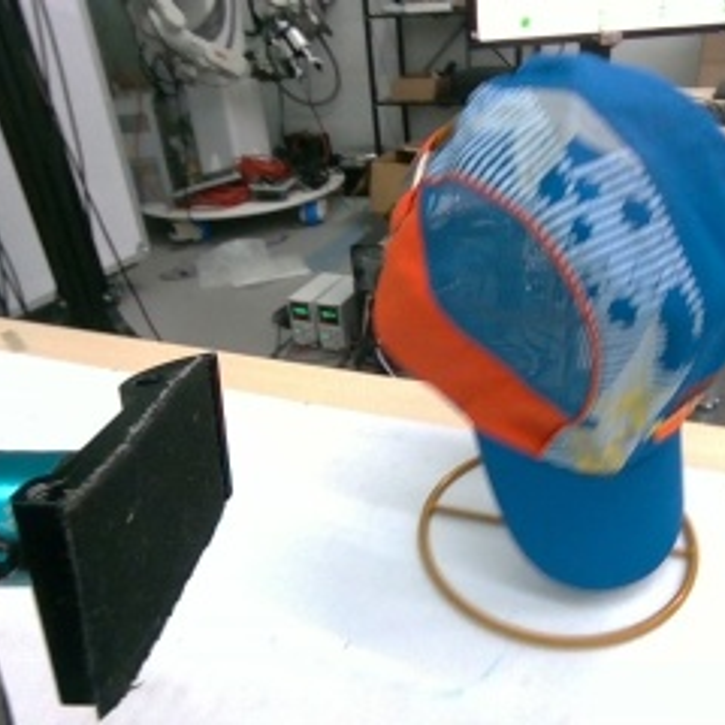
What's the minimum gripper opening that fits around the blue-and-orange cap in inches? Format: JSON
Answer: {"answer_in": 5.6}
